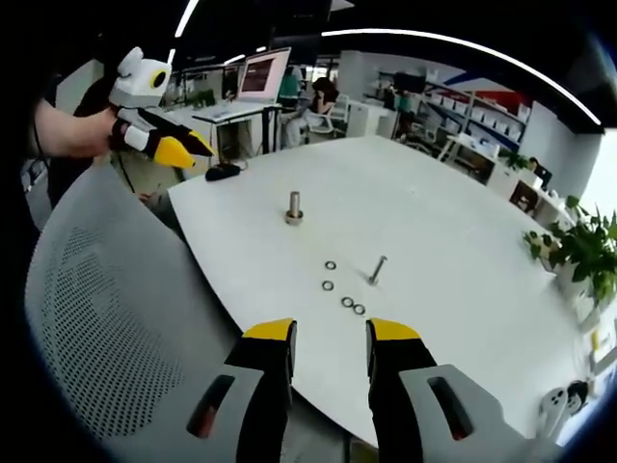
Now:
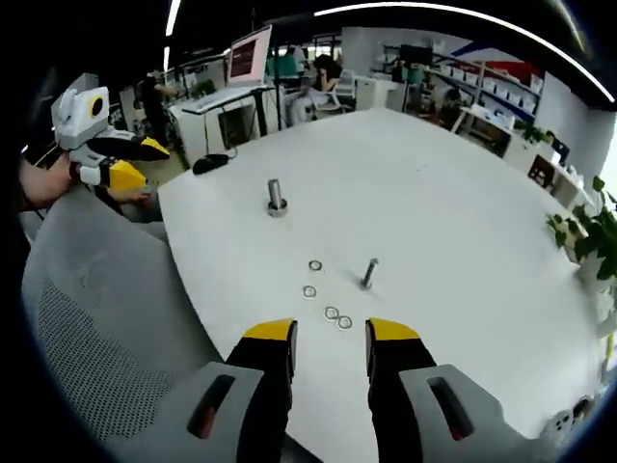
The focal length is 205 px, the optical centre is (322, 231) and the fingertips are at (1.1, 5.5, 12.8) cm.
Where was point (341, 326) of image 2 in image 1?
[356, 312]
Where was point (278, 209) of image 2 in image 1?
[294, 218]
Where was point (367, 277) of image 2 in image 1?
[375, 274]
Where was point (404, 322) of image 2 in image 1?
[404, 322]
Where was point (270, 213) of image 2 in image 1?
[287, 221]
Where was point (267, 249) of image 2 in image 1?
[287, 251]
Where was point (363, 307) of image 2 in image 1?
[374, 298]
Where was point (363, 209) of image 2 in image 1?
[367, 223]
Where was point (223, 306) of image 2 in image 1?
[248, 297]
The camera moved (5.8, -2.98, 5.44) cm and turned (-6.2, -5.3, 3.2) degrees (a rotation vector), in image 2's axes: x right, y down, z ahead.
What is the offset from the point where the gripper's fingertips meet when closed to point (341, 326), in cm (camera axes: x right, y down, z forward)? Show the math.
In image 1: (356, 312)
Lens distortion: small
With the camera's turn undone = (356, 312) rotated by (6.2, 5.3, -3.2) degrees = (378, 286)
Parallax in y = 286 − 326 = -40 px
Pixels from centre = 286 − 231 = 55 px
Depth = (focal length × move down − pixels from centre × move ahead) ÷ parallax = (205 × (-2.98) − 55 × 5.44) ÷ (-40) = (-610.9 − 299.2) ÷ (-40) = -910.1 ÷ (-40) = 22.8 cm
Right of the camera ≈ 2.4 cm
Down from the camera ≈ 11.6 cm
From the fingertips = (right, down, depth) − fingertips = (2.4, 11.6, 22.8) − (1.1, 5.5, 12.8) = (1.3, 6.1, 10.0) cm
Would closing now pinch that exact spot? no
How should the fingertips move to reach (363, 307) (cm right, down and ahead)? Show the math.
In image 1: (374, 298)
Lens distortion: small
With the camera's turn undone = (374, 298) rotated by (6.2, 5.3, -3.2) degrees = (396, 272)
Parallax in y = 272 − 307 = -35 px
Pixels from centre = 272 − 231 = 41 px
Depth = (focal length × move down − pixels from centre × move ahead) ÷ parallax = (205 × (-2.98) − 41 × 5.44) ÷ (-35) = (-610.9 − 223.04) ÷ (-35) = -833.94 ÷ (-35) = 23.8 cm
Right of the camera ≈ 5.2 cm
Down from the camera ≈ 9.5 cm
From the fingertips = (right, down, depth) − fingertips = (5.2, 9.5, 23.8) − (1.1, 5.5, 12.8) = (4.1, 4.0, 11.0) cm
Would closing now pinch that exact spot? no
